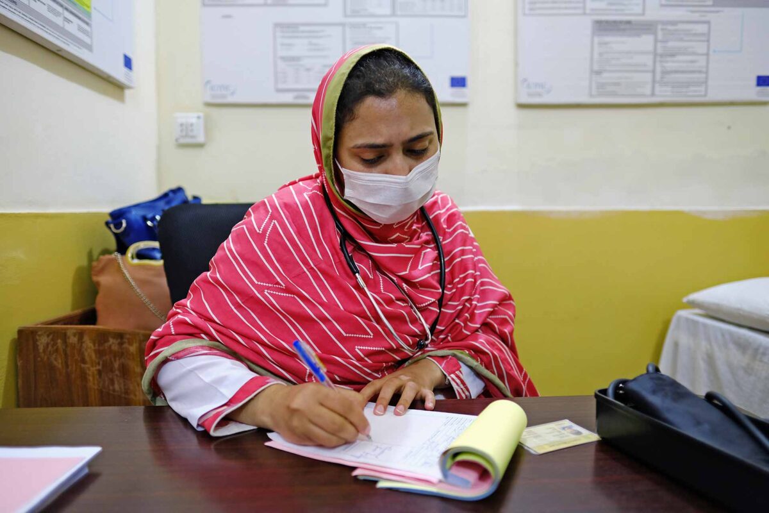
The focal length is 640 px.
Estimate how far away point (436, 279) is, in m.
1.02
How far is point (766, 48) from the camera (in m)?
1.82
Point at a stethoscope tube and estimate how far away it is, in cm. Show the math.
Location: (362, 284)
Edges: (323, 187), (436, 327)
Size in the image = sqrt((436 - 323)^2 + (327 - 187)^2) = 180 px
True size: about 27.2 cm
Depth = focal length * true size / size in the image = 640 * 27.2 / 180 = 96.7 cm
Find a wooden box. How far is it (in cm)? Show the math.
Location: (81, 363)
Edges: (16, 360), (143, 366)
Size in the image = sqrt((143 - 16)^2 + (366 - 360)^2) = 127 px
True size: about 25.6 cm
Depth = focal length * true size / size in the image = 640 * 25.6 / 127 = 129.0 cm
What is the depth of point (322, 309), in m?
0.92
